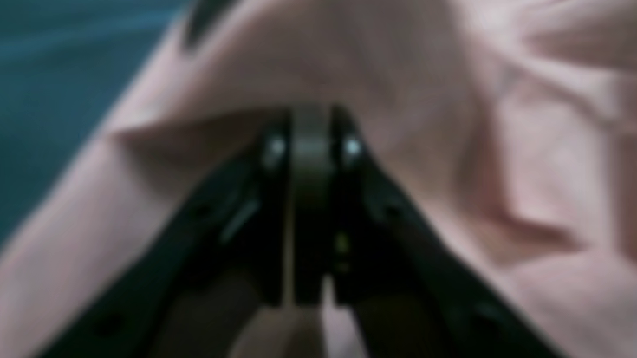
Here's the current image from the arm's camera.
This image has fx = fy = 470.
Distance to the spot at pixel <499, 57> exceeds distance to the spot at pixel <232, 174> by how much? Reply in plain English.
The spot at pixel <499, 57> is more remote from the camera than the spot at pixel <232, 174> by 2.6 inches.
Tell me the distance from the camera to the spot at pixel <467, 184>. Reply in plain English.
The camera sees the spot at pixel <467, 184> at a depth of 6.1 inches.
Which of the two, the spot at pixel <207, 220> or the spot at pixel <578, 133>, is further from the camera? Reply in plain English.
Between the spot at pixel <207, 220> and the spot at pixel <578, 133>, the object deeper in the scene is the spot at pixel <578, 133>.
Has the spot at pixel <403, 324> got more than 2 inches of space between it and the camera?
Yes
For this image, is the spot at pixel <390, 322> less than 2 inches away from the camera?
No
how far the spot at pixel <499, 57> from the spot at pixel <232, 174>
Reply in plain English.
In the real scene, the spot at pixel <499, 57> and the spot at pixel <232, 174> are separated by 4.3 inches, point to point.
